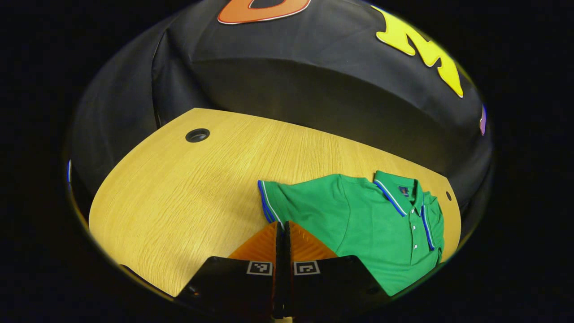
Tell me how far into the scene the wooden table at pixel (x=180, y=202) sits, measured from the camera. 0.140 meters
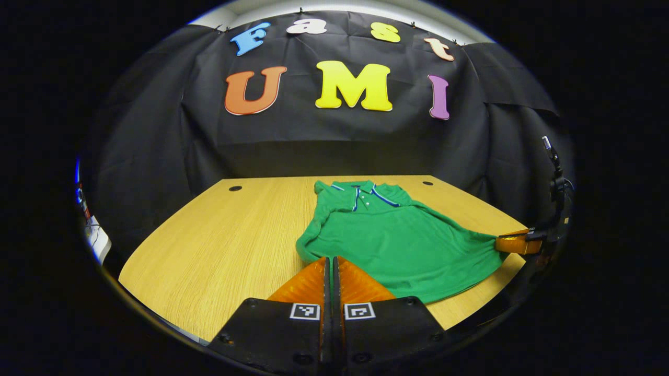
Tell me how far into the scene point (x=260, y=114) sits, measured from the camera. 0.597 meters
